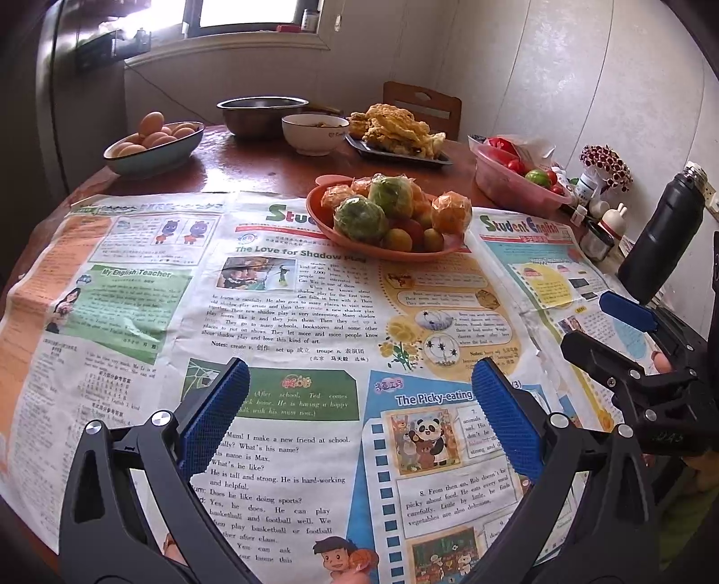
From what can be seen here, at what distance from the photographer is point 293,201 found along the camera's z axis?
285mm

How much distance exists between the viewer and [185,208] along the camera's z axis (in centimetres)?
25.0

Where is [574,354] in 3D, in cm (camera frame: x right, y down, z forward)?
(11.7, 3.6, 11.3)

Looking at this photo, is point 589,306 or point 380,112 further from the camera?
point 380,112

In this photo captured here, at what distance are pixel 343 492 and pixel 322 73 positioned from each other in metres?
1.370

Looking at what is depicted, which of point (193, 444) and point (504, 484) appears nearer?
point (193, 444)

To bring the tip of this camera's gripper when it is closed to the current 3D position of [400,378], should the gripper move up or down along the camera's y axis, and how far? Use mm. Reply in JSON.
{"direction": "down", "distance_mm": 22}

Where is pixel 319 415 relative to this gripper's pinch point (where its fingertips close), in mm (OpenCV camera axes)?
(-22, 36, 10)

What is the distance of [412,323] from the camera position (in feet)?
0.650

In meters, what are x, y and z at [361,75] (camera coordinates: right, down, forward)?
(0.008, -1.000, 1.024)

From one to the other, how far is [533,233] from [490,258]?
0.149m

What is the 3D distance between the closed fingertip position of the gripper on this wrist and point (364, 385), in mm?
37

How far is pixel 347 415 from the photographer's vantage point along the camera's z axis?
144mm

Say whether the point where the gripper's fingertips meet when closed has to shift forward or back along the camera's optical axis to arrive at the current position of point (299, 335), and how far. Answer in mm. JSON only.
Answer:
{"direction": "forward", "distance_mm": 45}

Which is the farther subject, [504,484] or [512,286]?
[512,286]

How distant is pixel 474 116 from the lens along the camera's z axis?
1.027 meters

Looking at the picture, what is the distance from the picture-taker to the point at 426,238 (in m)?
0.254

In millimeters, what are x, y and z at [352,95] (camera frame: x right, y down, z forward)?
(-35, -914, 1084)

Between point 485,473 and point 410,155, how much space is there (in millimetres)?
499

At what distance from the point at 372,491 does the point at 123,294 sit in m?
0.225

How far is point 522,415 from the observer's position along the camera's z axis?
6.9 centimetres

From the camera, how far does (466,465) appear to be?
0.129 meters

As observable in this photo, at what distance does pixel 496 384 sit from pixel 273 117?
1.670 feet

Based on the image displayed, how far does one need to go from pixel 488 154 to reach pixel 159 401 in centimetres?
61.6

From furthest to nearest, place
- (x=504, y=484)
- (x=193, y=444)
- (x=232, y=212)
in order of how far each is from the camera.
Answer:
(x=232, y=212), (x=504, y=484), (x=193, y=444)

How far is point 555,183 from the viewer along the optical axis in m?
0.415

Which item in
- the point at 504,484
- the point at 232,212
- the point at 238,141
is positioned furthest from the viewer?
the point at 238,141
